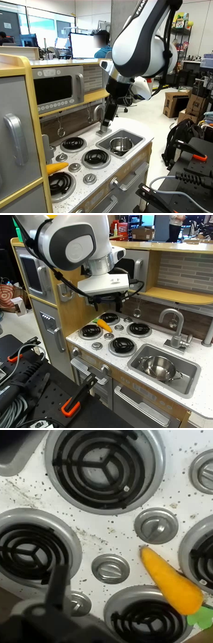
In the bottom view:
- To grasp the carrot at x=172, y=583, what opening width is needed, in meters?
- I'd estimate 0.038 meters.
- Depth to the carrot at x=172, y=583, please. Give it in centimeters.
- The carrot at x=172, y=583 sits about 44.3 centimeters away.
